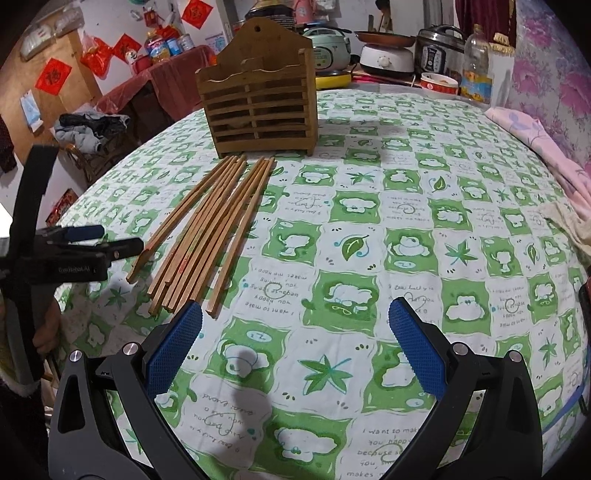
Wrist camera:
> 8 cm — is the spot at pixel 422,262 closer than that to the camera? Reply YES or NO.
NO.
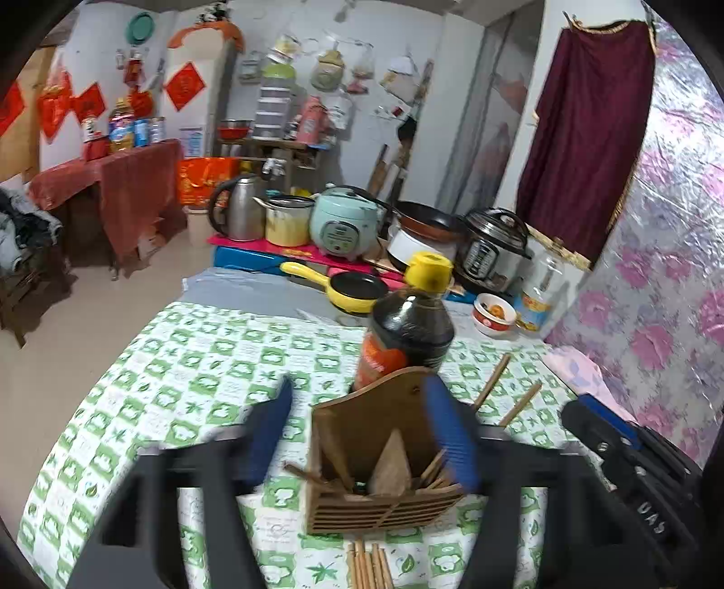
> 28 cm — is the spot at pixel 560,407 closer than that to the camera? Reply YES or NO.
NO.
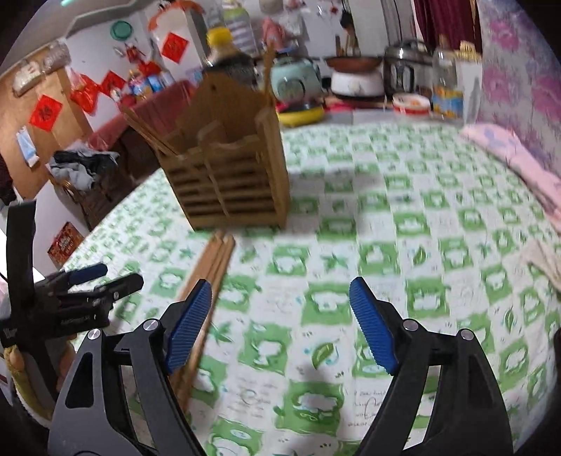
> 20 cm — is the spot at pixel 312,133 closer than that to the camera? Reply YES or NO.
NO.
